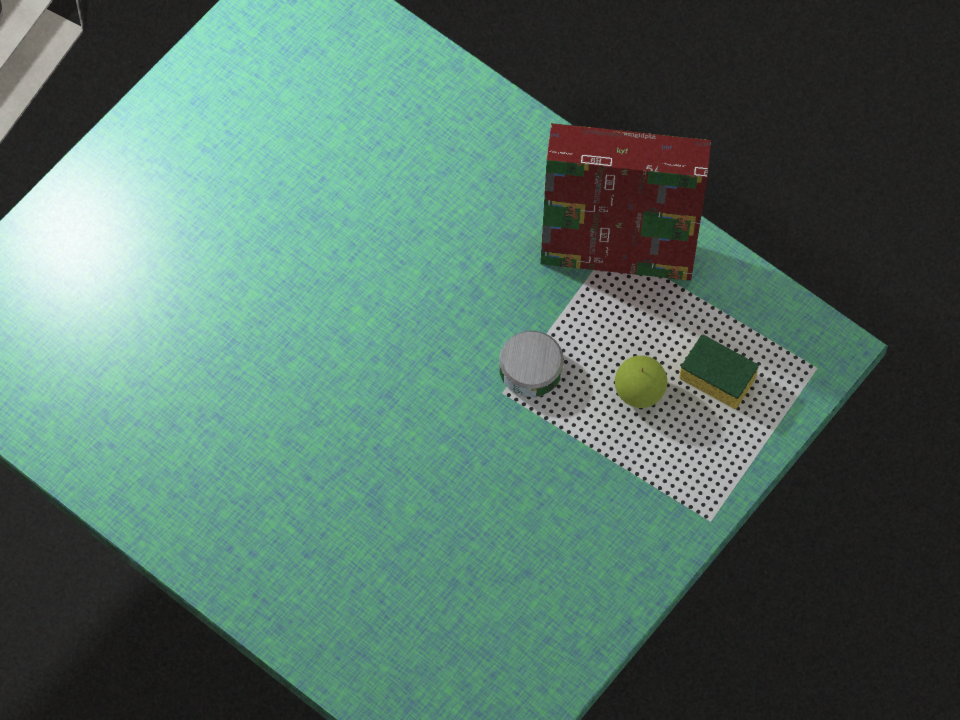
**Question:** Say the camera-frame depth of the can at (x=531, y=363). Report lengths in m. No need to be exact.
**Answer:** 4.0

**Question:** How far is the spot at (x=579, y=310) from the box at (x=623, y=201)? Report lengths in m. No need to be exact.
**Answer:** 0.2

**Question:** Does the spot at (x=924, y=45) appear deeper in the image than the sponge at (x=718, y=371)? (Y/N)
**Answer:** Y

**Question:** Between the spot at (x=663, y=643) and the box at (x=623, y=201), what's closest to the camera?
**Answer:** box at (x=623, y=201)

